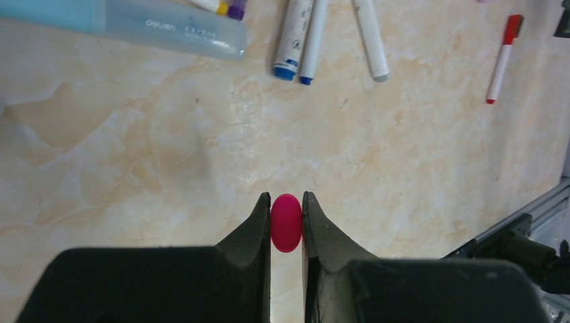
**Question:** I'd like to know which is nearer the camera: the surface at (445, 291) or the light blue translucent pen near (134, 27).
**Answer:** The surface at (445, 291).

**Question:** dist the small pink pen cap near (286, 225) to the light blue translucent pen near (134, 27)?
**Answer:** About 12.0 cm.

**Question:** What's the depth of the small pink pen cap near (286, 225) in this frame?
**Answer:** About 12.8 cm.

**Question:** Does the surface at (32, 275) sit beyond the 9 cm mark from the camera? (yes/no)
**Answer:** Yes.

**Question:** Depth ordering question: the surface at (457, 99) in front of the surface at (314, 52) relative to the camera? (yes/no)
**Answer:** No.

**Question:** Depth order question: does the surface at (523, 221) come after the surface at (93, 36) going away from the camera? (yes/no)
**Answer:** Yes.

**Question:** the depth at the surface at (54, 65)?
**Answer:** About 14.0 cm.

